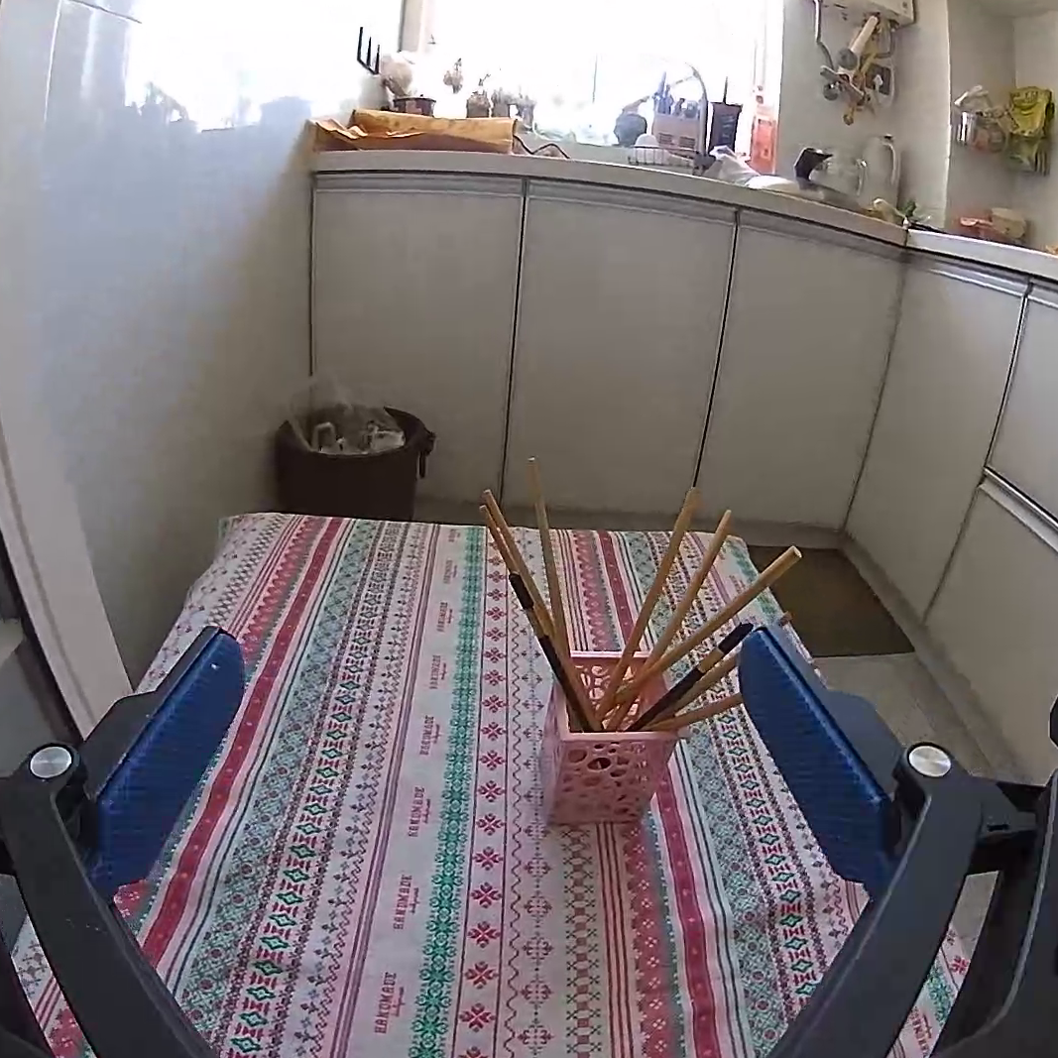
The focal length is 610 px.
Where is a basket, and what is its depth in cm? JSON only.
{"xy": [607, 776], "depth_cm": 33.5}
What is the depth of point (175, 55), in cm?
50.3
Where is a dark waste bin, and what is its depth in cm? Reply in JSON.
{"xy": [376, 485], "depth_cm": 98.7}
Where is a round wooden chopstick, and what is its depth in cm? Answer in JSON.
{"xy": [656, 588], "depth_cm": 38.4}
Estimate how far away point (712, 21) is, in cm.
137.7
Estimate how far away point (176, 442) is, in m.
0.681
